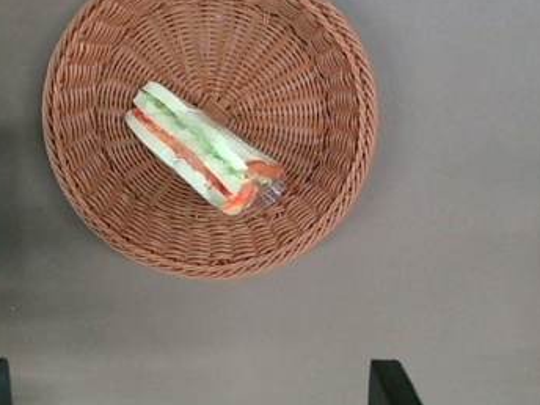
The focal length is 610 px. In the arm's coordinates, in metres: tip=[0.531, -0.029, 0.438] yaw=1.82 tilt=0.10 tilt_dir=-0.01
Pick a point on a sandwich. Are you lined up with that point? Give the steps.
Sandwich: at (203, 146)
Where the gripper would land: (235, 113)
Error right in the picture ≈ -0.024 m
Error up in the picture ≈ -0.014 m
Picture right, in the arm's axes = (cos(yaw), sin(yaw)) = (cos(1.82), sin(1.82)) = (-0.247, 0.969)
Picture up, in the arm's axes = (-sin(yaw), cos(yaw)) = (-0.969, -0.247)
Move = error right × picture right + error up × picture up = -0.024 × (-0.247, 0.969) + (-0.014) × (-0.969, -0.247) = (0.019, -0.020) m
Goal = tip + move = (0.531, -0.029) + (0.019, -0.020) = (0.550, -0.049) m
Distance to move = √(0.019² + (-0.020)²) = 0.028 m
Lined up (within 0.02 m)? 0.028 ≥ 0.02, so no
